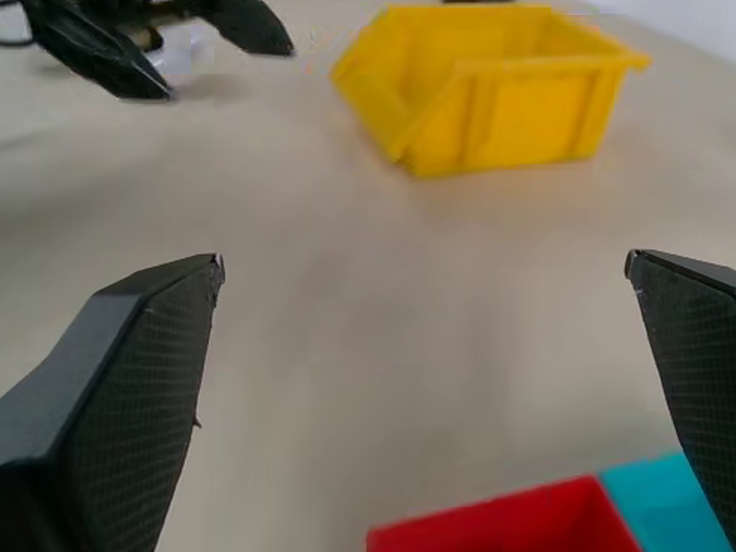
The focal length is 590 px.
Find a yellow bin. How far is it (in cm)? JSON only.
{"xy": [461, 87], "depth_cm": 34.3}
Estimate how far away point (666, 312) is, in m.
0.09
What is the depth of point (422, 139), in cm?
35.5
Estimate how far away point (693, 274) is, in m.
0.08
